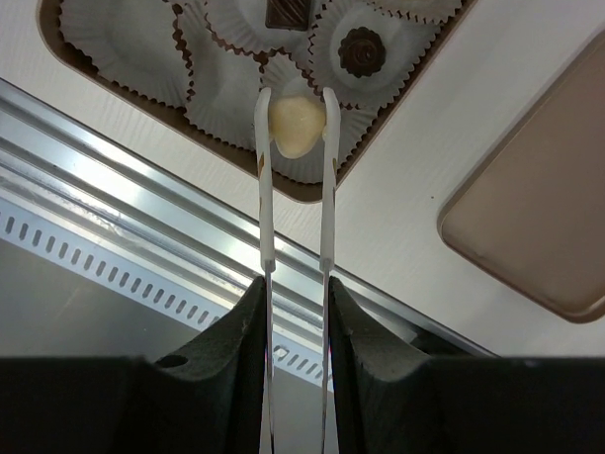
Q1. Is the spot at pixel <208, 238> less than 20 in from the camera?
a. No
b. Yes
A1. b

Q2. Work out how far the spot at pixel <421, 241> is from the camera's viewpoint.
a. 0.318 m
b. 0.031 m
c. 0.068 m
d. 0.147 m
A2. a

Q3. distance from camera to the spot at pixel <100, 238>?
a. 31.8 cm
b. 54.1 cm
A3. a

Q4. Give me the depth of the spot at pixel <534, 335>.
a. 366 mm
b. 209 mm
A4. a

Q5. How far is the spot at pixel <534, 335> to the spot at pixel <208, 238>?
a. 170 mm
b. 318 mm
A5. b

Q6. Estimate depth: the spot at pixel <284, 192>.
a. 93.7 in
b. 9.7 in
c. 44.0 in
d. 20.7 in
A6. b

